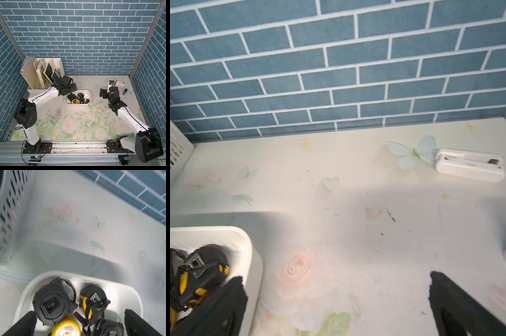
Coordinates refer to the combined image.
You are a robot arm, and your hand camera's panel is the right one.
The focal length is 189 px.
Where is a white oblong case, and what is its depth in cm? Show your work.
Position in the image: (469, 165)
Opposite edges: (468, 178), (471, 152)
Apparent span = √((471 - 468)² + (178 - 152)²) = 26 px
Real span ≈ 4.6 cm
Distance = focal length × real span / apparent span = 189 × 4.6 / 26 = 33.4 cm
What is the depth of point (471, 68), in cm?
38.6
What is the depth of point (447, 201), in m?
0.331
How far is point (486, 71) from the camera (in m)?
0.389
